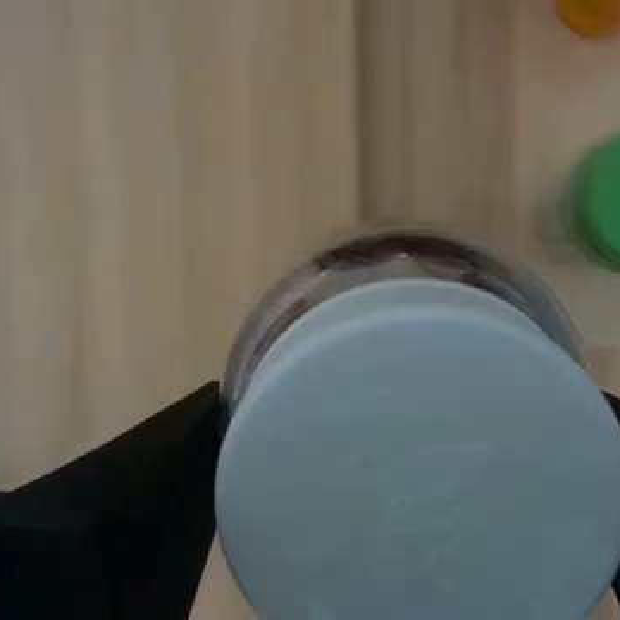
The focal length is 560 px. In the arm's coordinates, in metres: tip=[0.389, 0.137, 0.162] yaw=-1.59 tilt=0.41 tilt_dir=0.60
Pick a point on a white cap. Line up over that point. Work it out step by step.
White cap: at (424, 479)
Where the gripper would land: (404, 412)
Offset right in the picture ≈ 0.009 m
Offset up in the picture ≈ -0.001 m
Picture right, in the arm's axes = (cos(yaw), sin(yaw)) = (cos(-1.59), sin(-1.59)) = (-0.019, -1.000)
Picture up, in the arm's axes = (-sin(yaw), cos(yaw)) = (1.000, -0.019)
Move = offset right × picture right + offset up × picture up = 0.009 × (-0.019, -1.000) + (-0.001) × (1.000, -0.019) = (-0.001, -0.009) m
Target = tip + move = (0.389, 0.137) + (-0.001, -0.009) = (0.388, 0.128) m
Length of the move = √((-0.001)² + (-0.009)²) = 0.009 m
Lined up before the move (within 0.02 m)? 0.009 < 0.02, so yes
